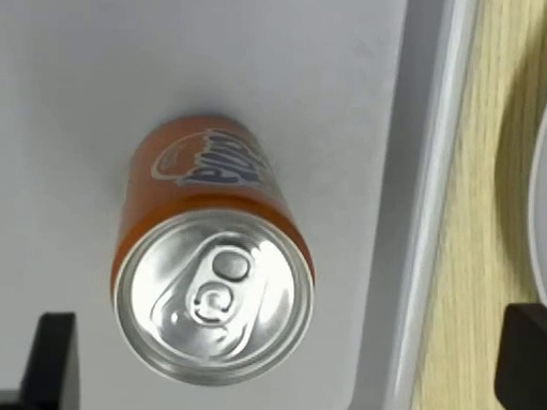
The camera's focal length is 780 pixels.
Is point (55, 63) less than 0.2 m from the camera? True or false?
false
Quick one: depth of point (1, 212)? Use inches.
11.8 in
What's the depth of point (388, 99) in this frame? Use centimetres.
30.6 cm
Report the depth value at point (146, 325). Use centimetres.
21.0 cm
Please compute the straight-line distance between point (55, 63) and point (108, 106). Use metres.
0.025 m
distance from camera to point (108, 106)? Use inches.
11.5 in
